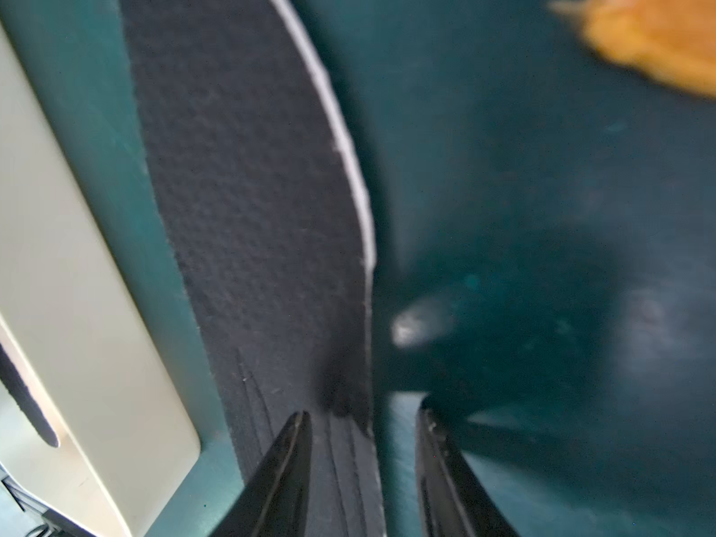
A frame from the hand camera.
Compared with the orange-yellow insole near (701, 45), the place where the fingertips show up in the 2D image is lower.
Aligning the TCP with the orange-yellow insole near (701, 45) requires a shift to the right.
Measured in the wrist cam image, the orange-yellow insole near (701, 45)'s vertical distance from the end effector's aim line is 3.7 inches up.
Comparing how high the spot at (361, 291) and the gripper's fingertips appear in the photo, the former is higher.
